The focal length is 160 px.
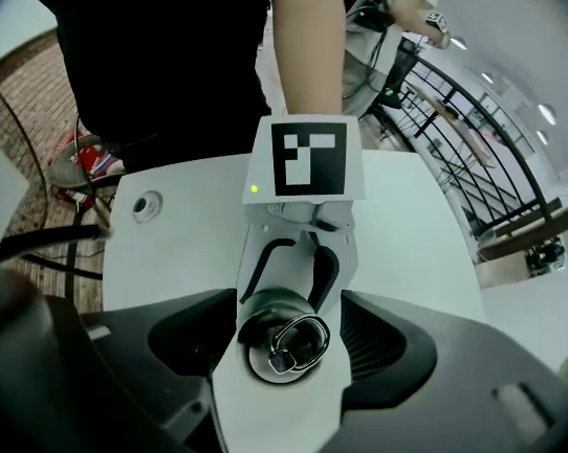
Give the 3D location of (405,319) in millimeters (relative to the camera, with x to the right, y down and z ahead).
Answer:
(57, 45, 58)

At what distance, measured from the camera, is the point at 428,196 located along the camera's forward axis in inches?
12.62

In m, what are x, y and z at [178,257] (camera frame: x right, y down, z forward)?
(-0.174, 0.054, 0.235)

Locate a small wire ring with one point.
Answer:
(300, 343)

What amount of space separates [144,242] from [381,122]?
8.088 ft

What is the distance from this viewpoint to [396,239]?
27.5cm

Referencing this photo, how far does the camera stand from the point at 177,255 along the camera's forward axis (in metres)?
0.236

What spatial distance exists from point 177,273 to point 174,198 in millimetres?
143

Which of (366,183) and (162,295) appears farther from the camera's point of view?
(366,183)

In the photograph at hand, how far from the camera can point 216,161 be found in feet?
0.995

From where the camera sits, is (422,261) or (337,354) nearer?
(337,354)

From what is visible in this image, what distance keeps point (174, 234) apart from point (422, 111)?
2.509 metres

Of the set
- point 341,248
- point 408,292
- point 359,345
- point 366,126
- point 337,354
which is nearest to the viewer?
point 359,345

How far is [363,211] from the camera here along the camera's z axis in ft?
0.954

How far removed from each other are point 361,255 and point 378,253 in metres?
0.039

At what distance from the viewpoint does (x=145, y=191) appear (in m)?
0.272

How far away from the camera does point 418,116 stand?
4.274 ft

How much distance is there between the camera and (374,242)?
0.887 feet
